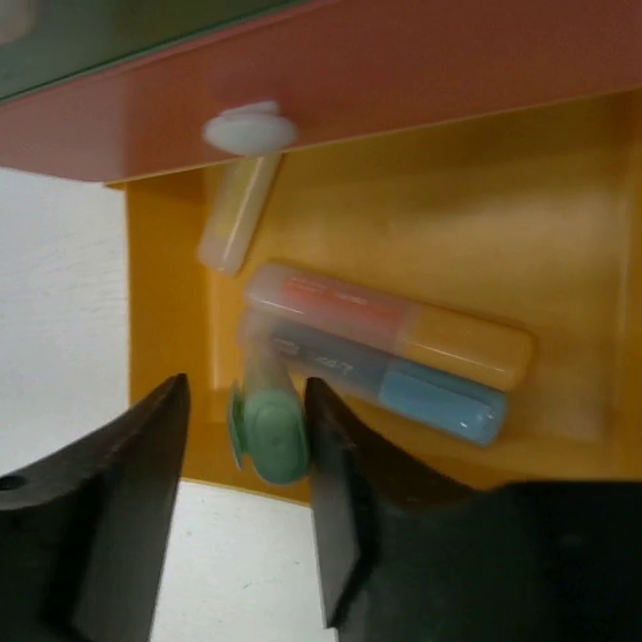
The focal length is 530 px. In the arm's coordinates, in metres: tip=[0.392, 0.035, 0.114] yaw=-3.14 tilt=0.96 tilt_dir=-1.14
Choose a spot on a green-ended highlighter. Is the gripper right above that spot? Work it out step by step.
Green-ended highlighter: pixel (271, 424)
Spot straight below the gripper: (351, 365)
Gap right in the image ≈ 0.021 m (measured in the arm's xy plane; from this camera angle, the point appears left of the landing spot)
Gap up in the image ≈ -0.003 m
Image right, in the arm's axes = (cos(yaw), sin(yaw)) = (cos(-3.14), sin(-3.14)) = (-1.000, -0.002)
Image up, in the arm's axes = (-sin(yaw), cos(yaw)) = (0.002, -1.000)
Move = gap right · image right + gap up · image up = 0.021 · (-1.000, -0.002) + (-0.003) · (0.002, -1.000) = (-0.021, 0.003) m
Target = tip + move = (0.392, 0.035) + (-0.021, 0.003) = (0.371, 0.038) m
Length of the move = √((-0.021)² + 0.003²) = 0.021 m
Lined up (within 0.02 m)? 0.021 ≥ 0.02, so no
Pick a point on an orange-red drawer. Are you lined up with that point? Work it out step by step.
Orange-red drawer: pixel (248, 128)
Spot straight below the gripper: (351, 365)
Gap right in the image ≈ 0.016 m (measured in the arm's xy plane; from this camera angle, the point appears left of the landing spot)
Gap up in the image ≈ 0.064 m
Image right, in the arm's axes = (cos(yaw), sin(yaw)) = (cos(-3.14), sin(-3.14)) = (-1.000, -0.002)
Image up, in the arm's axes = (-sin(yaw), cos(yaw)) = (0.002, -1.000)
Move = gap right · image right + gap up · image up = 0.016 · (-1.000, -0.002) + 0.064 · (0.002, -1.000) = (-0.016, -0.064) m
Target = tip + move = (0.392, 0.035) + (-0.016, -0.064) = (0.376, -0.029) m
Length of the move = √((-0.016)² + (-0.064)²) = 0.066 m
Lined up (within 0.02 m)? 0.066 ≥ 0.02, so no
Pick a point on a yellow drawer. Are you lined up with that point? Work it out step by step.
Yellow drawer: pixel (154, 269)
Spot straight below the gripper: (351, 365)
Gap right in the image ≈ -0.078 m
Gap up in the image ≈ 0.039 m
Image right, in the arm's axes = (cos(yaw), sin(yaw)) = (cos(-3.14), sin(-3.14)) = (-1.000, -0.002)
Image up, in the arm's axes = (-sin(yaw), cos(yaw)) = (0.002, -1.000)
Move = gap right · image right + gap up · image up = -0.078 · (-1.000, -0.002) + 0.039 · (0.002, -1.000) = (0.078, -0.039) m
Target = tip + move = (0.392, 0.035) + (0.078, -0.039) = (0.470, -0.004) m
Length of the move = √(0.078² + (-0.039)²) = 0.087 m
Lined up (within 0.02 m)? 0.087 ≥ 0.02, so no
